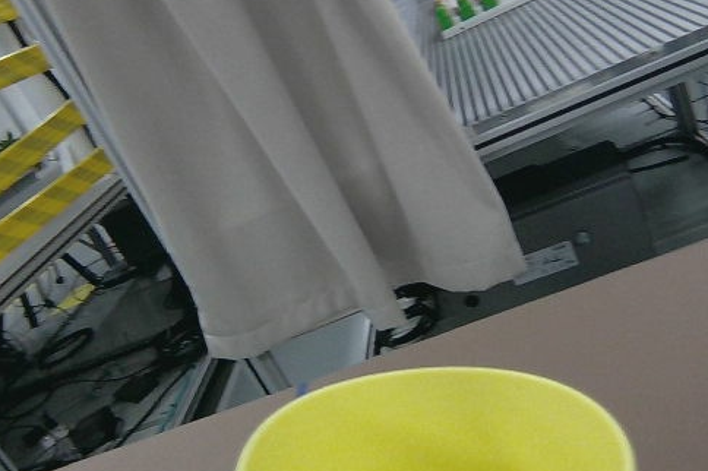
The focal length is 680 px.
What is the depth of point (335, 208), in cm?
106.8
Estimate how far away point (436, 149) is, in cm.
104.1
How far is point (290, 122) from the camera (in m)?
1.029
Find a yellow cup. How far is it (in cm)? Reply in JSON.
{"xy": [448, 452], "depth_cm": 16.4}
